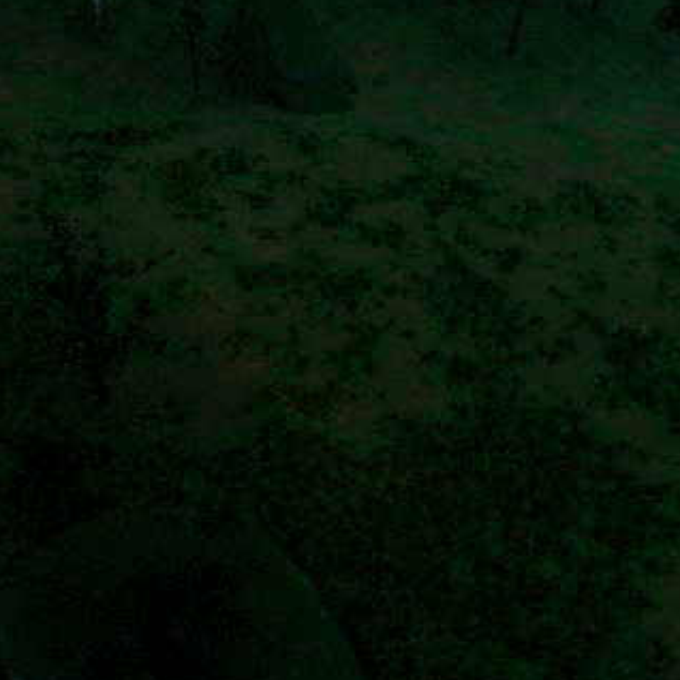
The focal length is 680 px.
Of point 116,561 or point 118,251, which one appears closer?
point 116,561

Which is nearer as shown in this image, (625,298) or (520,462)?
(520,462)

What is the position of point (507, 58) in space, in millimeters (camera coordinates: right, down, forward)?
(11942, -19437, 47854)

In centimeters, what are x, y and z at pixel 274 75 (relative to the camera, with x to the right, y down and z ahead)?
(-335, -1475, 4043)

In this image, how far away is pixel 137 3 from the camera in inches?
1859

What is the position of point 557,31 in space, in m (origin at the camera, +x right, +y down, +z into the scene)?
(16.63, -23.18, 51.55)

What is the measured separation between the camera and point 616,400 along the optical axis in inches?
875

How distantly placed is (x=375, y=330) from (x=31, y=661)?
15.1 metres

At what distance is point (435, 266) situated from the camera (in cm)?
2809

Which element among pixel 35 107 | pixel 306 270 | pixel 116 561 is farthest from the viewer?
pixel 35 107

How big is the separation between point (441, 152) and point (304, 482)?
2411 cm

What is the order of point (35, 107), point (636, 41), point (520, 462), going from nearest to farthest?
point (520, 462)
point (35, 107)
point (636, 41)

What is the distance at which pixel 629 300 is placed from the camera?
1072 inches

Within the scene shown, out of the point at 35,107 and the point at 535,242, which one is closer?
the point at 535,242

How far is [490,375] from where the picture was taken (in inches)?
903

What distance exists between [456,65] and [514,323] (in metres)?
27.6

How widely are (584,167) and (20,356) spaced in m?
29.9

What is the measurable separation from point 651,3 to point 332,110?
112 ft

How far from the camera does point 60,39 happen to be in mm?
43356

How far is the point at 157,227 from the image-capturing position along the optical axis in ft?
94.5

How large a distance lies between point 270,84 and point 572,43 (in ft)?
79.7

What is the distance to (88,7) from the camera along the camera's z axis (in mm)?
44059

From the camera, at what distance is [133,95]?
4043 cm
